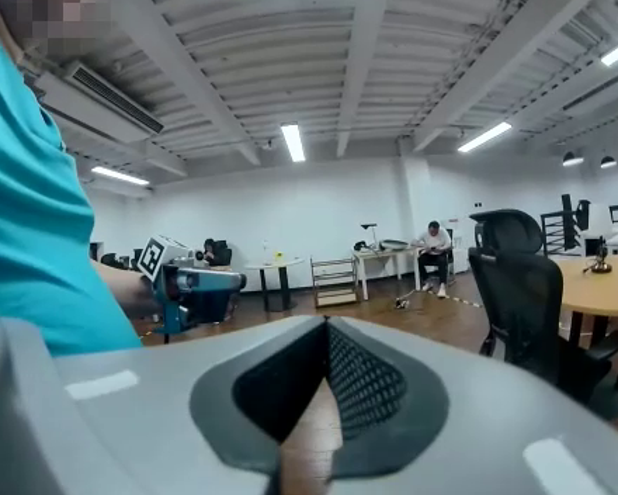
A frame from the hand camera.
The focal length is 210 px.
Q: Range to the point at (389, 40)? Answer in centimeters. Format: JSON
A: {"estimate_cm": 156.5}
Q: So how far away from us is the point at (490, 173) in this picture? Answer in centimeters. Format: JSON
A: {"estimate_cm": 364.2}
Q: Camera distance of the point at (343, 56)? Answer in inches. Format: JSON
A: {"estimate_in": 72.3}
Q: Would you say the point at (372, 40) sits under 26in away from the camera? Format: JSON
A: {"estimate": false}
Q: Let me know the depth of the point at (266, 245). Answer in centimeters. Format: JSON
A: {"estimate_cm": 409.9}
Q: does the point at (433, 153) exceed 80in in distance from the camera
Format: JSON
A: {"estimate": true}
